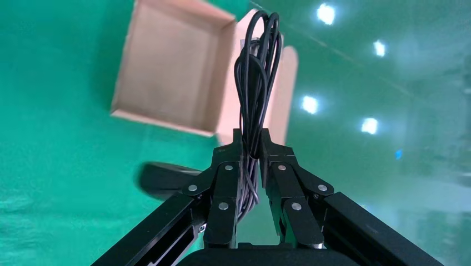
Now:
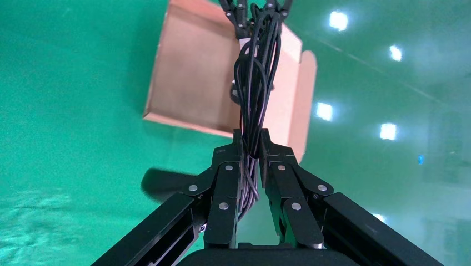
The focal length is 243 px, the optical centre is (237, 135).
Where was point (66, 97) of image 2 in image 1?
[23, 92]
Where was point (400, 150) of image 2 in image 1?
[380, 144]
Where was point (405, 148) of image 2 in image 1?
[384, 142]
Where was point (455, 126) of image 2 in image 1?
[432, 122]
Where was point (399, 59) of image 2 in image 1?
[382, 55]
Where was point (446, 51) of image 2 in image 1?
[427, 48]
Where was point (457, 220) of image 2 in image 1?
[429, 213]
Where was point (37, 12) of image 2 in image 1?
out of view
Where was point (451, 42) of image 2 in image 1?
[433, 39]
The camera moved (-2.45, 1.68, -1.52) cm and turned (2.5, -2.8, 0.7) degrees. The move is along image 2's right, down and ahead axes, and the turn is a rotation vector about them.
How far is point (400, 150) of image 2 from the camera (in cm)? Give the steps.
Match in image 1: (380, 144)
Lens distortion: small
With the camera's turn undone = (380, 144) rotated by (-2.5, 2.8, -0.7) degrees = (397, 153)
Disparity in x = 397 - 400 = -3 px, too small to triangulate
Estimated depth ≈ 82.9 cm
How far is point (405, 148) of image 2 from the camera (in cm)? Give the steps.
Match in image 1: (384, 142)
Lens distortion: small
With the camera's turn undone = (384, 142) rotated by (-2.5, 2.8, -0.7) degrees = (401, 151)
Disparity in x = 401 - 405 = -4 px, too small to triangulate
Estimated depth ≈ 84.2 cm
